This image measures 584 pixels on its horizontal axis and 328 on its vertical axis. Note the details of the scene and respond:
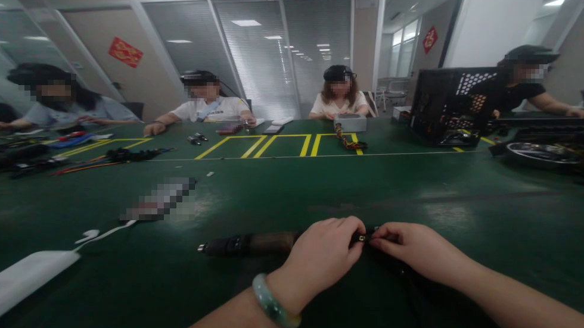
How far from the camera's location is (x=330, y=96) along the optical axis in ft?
3.99

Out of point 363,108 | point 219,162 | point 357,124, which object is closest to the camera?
point 219,162

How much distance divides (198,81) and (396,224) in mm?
1453

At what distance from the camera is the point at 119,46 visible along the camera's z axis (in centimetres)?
274.4

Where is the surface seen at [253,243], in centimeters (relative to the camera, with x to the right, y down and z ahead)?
(-5.5, 16.4, 33.2)

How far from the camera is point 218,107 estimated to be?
4.568ft

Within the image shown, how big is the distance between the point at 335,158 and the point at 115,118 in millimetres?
1933

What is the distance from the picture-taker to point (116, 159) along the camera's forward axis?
2.697 feet

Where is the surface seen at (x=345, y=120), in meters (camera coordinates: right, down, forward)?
(0.255, -0.276, 0.831)

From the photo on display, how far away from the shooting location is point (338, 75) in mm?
1077

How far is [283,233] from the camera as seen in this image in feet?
1.10

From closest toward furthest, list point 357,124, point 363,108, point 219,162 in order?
point 219,162 < point 357,124 < point 363,108

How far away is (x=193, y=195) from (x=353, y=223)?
0.43 m

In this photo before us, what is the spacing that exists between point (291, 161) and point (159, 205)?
1.180 ft

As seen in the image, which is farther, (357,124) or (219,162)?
(357,124)

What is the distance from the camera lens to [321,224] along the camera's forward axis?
0.31 meters

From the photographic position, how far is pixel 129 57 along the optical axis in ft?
9.83

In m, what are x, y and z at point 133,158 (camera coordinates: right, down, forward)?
(-0.571, -0.037, 0.827)

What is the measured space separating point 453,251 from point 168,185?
0.63m

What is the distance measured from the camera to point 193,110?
4.655 feet

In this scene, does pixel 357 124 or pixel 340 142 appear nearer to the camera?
pixel 340 142

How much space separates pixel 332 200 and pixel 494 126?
0.90 metres
